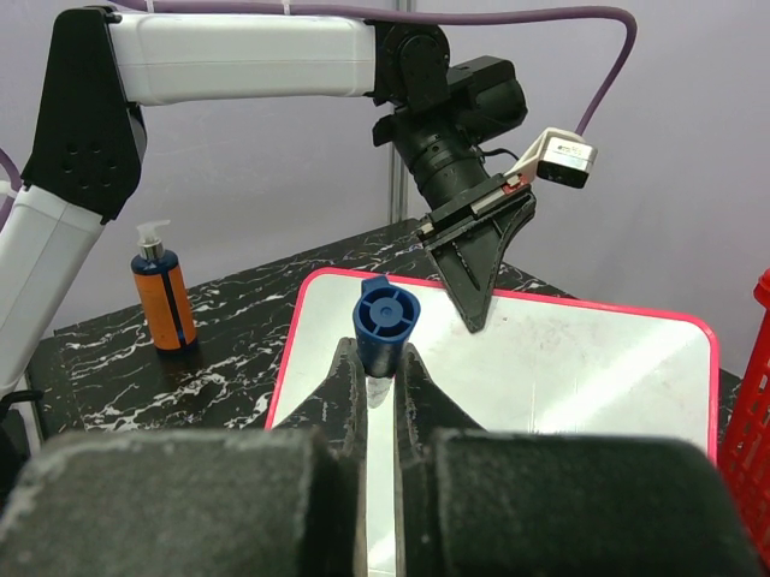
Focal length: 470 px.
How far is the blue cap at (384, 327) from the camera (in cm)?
8.8
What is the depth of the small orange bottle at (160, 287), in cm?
62.7
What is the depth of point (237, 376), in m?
0.607
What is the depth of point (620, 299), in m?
0.734
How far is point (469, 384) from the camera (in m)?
0.384
